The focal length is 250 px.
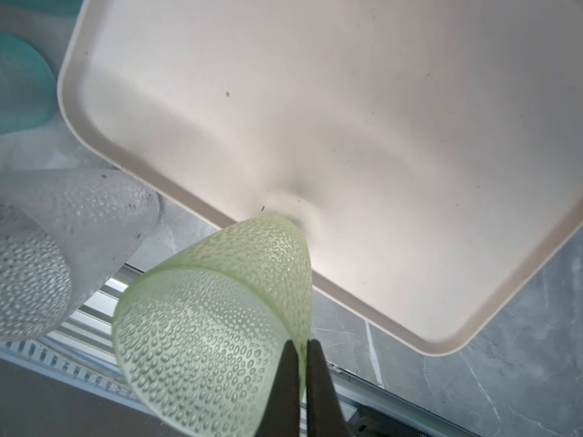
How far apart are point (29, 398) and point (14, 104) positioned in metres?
0.290

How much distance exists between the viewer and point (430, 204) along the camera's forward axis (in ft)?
0.650

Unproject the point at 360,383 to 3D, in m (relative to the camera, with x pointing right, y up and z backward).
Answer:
(0.075, -0.166, -0.268)

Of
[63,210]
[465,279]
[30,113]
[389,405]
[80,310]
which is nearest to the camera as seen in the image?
[63,210]

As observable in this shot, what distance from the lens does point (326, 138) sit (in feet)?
0.611

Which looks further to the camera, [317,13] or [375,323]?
[375,323]

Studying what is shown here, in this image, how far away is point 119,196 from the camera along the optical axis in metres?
0.161

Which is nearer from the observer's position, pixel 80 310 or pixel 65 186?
pixel 65 186

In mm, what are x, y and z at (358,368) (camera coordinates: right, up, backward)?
(71, -146, -259)

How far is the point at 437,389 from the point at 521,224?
0.605 feet

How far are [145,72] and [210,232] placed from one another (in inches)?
4.66

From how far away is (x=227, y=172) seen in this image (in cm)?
19.8

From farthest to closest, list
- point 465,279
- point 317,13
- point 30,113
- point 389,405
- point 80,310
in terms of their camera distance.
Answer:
point 389,405, point 80,310, point 465,279, point 30,113, point 317,13

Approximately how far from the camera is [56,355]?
0.873 ft

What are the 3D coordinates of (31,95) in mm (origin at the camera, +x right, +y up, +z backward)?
(-172, 77, -175)

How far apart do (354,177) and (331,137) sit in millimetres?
34

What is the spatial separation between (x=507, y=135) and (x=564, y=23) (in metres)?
0.073

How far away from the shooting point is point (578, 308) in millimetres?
227

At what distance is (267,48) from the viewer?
0.169 metres

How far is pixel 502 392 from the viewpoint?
10.33 inches

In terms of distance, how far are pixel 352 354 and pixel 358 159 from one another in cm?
18.4

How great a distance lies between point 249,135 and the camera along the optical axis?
0.617ft

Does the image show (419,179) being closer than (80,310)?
Yes
